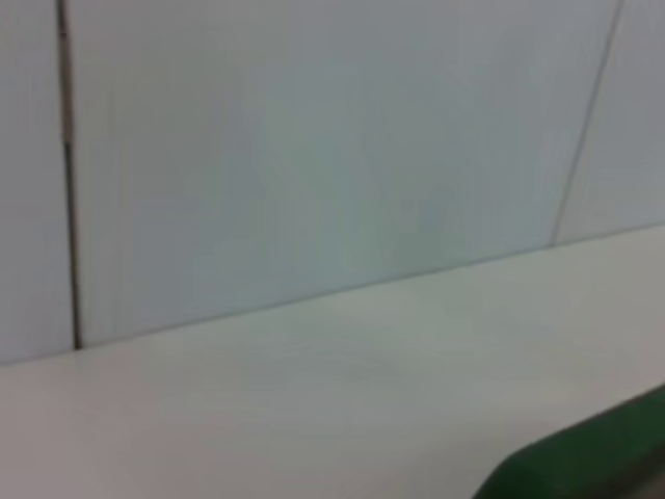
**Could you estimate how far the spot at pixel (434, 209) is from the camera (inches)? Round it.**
17in.

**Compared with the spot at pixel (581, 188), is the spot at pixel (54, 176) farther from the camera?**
No

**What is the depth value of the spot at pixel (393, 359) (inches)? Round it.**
The camera is 14in from the spot at pixel (393, 359).

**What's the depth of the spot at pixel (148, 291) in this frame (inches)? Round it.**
The camera is 13in from the spot at pixel (148, 291).

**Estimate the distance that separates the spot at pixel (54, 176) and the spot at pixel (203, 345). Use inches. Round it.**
Straight line: 5in.

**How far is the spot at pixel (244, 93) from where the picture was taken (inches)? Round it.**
I'd estimate 13in.

